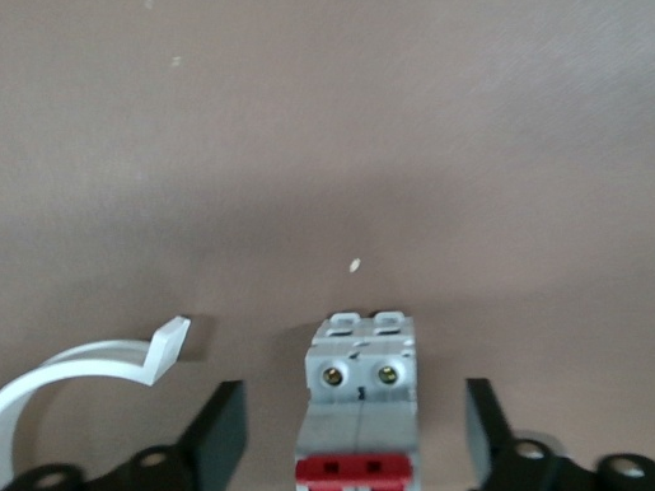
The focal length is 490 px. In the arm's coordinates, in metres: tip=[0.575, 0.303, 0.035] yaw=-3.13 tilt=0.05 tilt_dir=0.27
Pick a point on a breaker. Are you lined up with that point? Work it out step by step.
Breaker: at (359, 384)
Where the gripper would land: (354, 397)
Error right in the image ≈ 0.002 m
Error up in the image ≈ 0.005 m
Image right, in the arm's axes = (cos(yaw), sin(yaw)) = (cos(-3.13), sin(-3.13)) = (-1.000, -0.012)
Image up, in the arm's axes = (-sin(yaw), cos(yaw)) = (0.012, -1.000)
Move = error right · image right + error up · image up = 0.002 · (-1.000, -0.012) + 0.005 · (0.012, -1.000) = (-0.002, -0.005) m
Target = tip + move = (0.575, 0.303) + (-0.002, -0.005) = (0.573, 0.298) m
Distance to move = √((-0.002)² + (-0.005)²) = 0.005 m
Lined up (within 0.02 m)? 0.005 < 0.02, so yes
